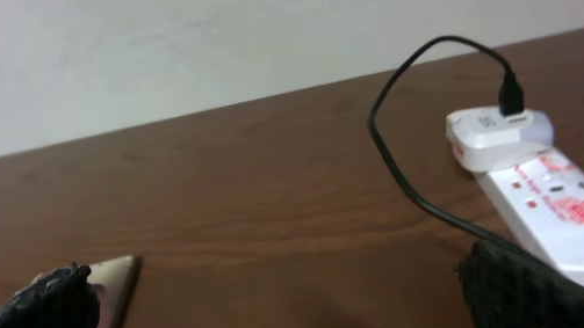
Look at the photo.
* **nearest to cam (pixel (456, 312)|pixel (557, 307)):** Pixel (557, 307).
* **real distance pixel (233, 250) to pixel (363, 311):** 130mm.
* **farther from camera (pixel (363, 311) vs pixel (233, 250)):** Pixel (233, 250).
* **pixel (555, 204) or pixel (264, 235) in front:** Pixel (555, 204).
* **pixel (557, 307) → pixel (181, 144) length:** 522mm.
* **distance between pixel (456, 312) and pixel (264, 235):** 166mm.
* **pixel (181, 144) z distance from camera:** 545mm.
